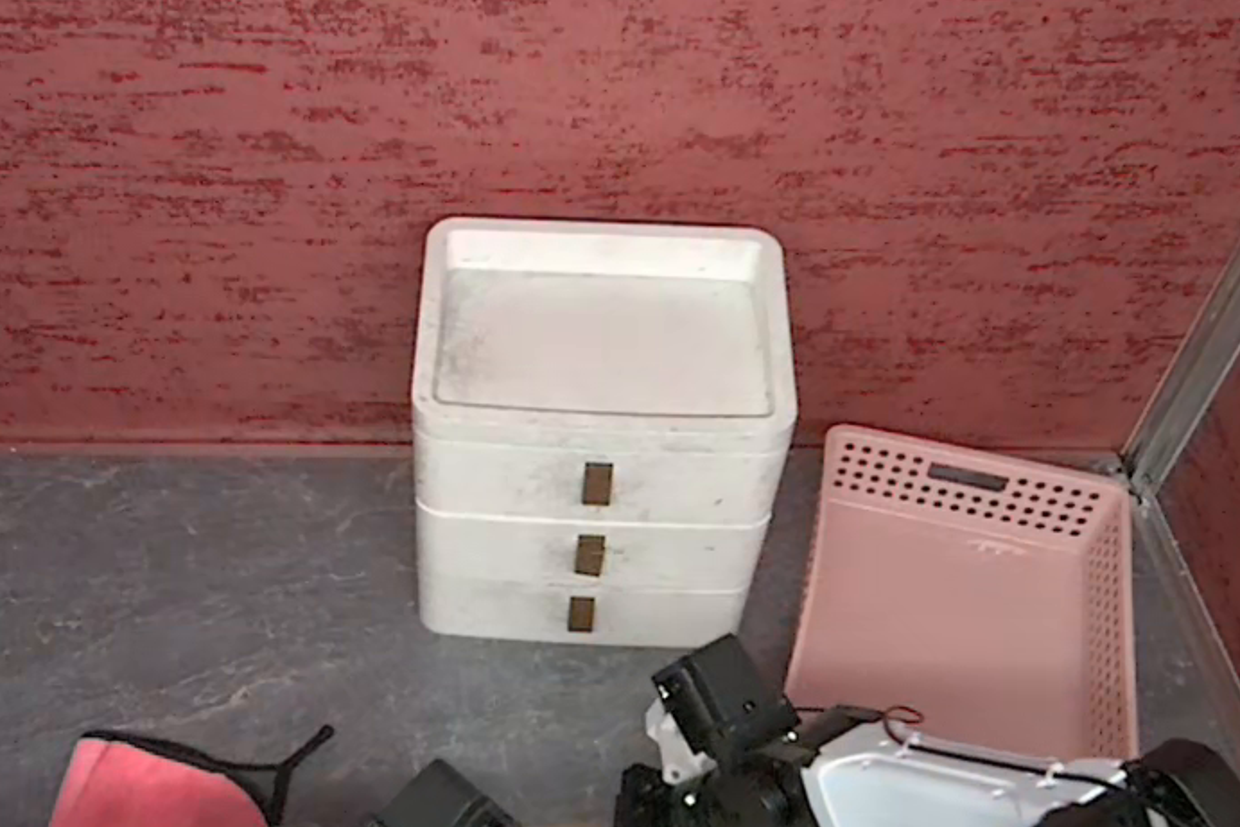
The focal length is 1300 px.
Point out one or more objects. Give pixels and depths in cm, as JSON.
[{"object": "white three-drawer storage box", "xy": [605, 415], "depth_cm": 91.6}]
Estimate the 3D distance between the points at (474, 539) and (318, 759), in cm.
21.3
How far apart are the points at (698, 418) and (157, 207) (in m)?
0.48
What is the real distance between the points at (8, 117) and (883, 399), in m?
0.80
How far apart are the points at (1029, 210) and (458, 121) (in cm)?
47.3
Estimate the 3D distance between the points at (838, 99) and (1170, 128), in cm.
26.5
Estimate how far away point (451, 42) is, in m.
0.95
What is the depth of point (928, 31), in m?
0.94
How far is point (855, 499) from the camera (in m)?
1.18
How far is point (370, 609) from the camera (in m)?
1.12
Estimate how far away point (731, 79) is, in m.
0.97
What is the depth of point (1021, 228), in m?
1.08
